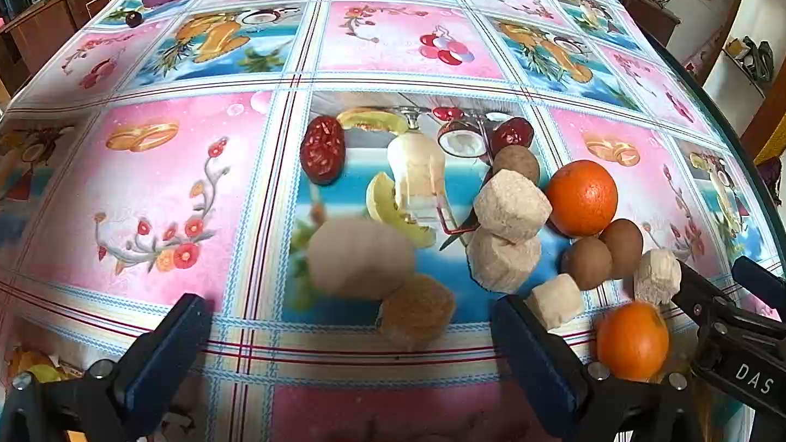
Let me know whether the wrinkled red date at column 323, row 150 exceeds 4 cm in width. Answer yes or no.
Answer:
No
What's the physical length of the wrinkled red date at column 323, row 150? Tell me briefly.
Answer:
Roughly 3.1 cm.
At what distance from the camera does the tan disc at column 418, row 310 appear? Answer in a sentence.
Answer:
The camera is 9.8 cm from the tan disc at column 418, row 310.
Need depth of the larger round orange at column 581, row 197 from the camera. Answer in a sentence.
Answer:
The camera is 10.9 cm from the larger round orange at column 581, row 197.
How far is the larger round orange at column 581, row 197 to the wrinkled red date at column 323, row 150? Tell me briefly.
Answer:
About 10.7 cm.
